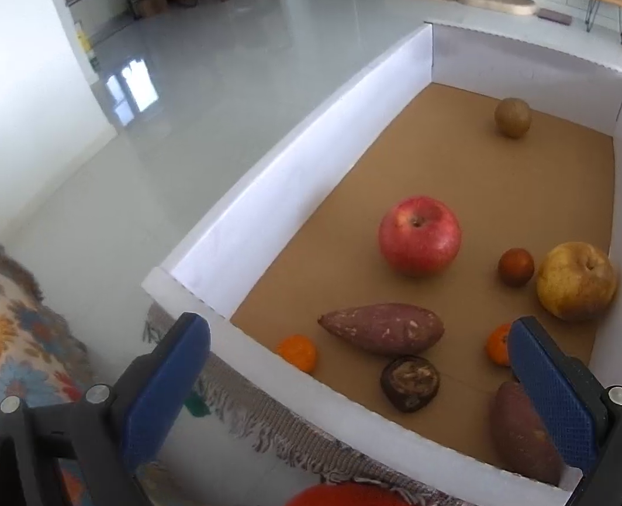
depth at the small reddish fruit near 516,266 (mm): 247
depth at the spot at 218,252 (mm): 257
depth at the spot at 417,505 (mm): 184
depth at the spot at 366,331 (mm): 234
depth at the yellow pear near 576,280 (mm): 198
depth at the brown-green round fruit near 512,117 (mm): 339
